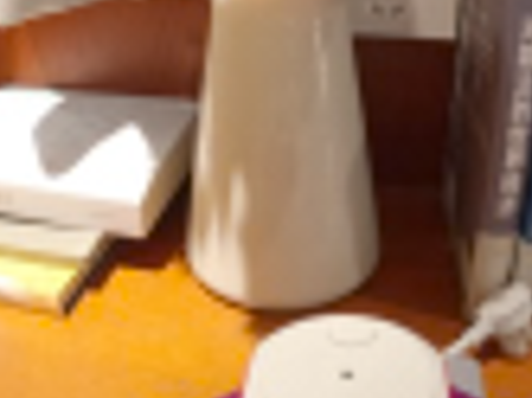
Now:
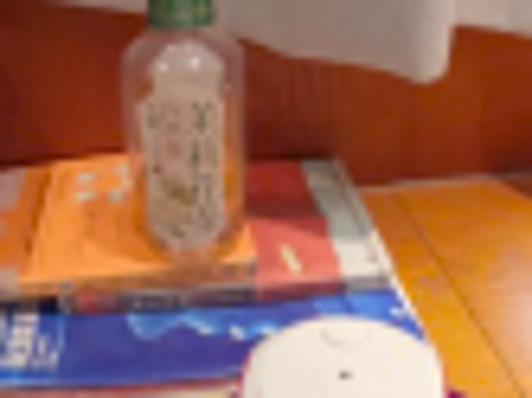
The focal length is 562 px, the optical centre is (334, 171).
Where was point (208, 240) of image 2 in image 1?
out of view
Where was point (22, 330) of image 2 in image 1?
out of view
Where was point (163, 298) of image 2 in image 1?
out of view
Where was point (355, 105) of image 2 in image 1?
out of view
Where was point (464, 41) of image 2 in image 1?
out of view
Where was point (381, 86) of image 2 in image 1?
out of view
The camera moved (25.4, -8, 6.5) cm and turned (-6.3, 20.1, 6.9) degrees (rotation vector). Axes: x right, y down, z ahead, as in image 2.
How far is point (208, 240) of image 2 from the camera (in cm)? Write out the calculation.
Same point in image 1: out of view, so can't triangulate
Depth ≈ 31.4 cm
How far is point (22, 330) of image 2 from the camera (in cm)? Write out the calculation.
Same point in image 1: out of view, so can't triangulate
Depth ≈ 29.7 cm
